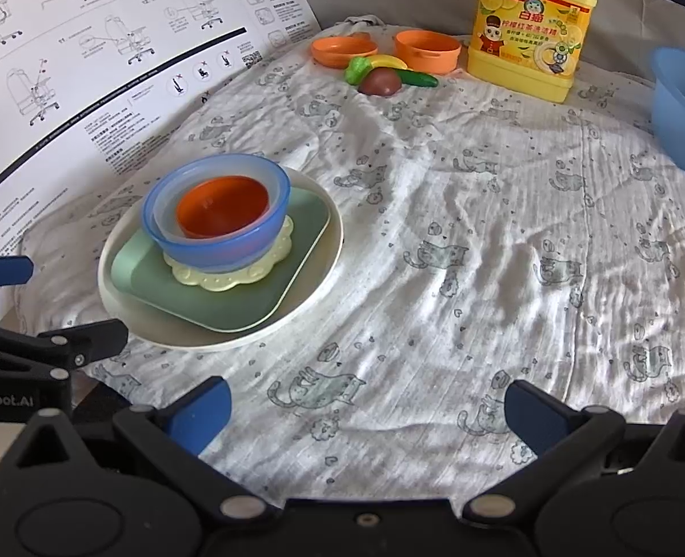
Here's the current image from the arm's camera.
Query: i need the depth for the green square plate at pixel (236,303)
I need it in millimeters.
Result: 270 mm.
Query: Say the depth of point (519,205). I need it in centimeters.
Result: 35.2 cm.
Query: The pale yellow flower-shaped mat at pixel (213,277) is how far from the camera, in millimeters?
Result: 280 mm.
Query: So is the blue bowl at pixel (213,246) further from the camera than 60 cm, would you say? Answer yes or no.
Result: No.
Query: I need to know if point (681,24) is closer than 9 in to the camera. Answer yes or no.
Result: No.
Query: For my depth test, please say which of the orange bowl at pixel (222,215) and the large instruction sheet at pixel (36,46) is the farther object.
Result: The large instruction sheet.
